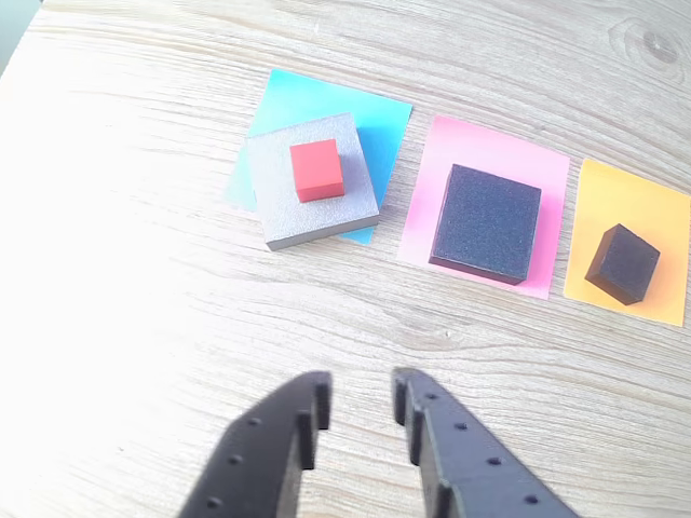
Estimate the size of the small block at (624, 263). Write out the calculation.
Physical size ≈ 5.7 cm
Opposite edges: (611, 295), (636, 236)
Size in pixels = sqrt((636 - 611)^2 + (295 - 236)^2) = 64 px
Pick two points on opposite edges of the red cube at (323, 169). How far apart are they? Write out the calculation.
Physical size ≈ 3.9 cm
Opposite edges: (294, 174), (341, 166)
Size in pixels = sqrt((341 - 294)^2 + (174 - 166)^2) = 48 px
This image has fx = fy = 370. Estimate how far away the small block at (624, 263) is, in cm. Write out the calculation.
Distance from the camera = focal length * physical size / size in pixels = 370 * 5.7 / 64 = 33.0 cm
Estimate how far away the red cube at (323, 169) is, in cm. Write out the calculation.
Distance from the camera = focal length * physical size / size in pixels = 370 * 3.9 / 48 = 30.1 cm
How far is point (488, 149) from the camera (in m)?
0.362
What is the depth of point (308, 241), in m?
0.333
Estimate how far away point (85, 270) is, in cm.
32.3
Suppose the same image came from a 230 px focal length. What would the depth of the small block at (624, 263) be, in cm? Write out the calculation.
Distance from the camera = focal length * physical size / size in pixels = 230 * 5.7 / 64 = 20.5 cm
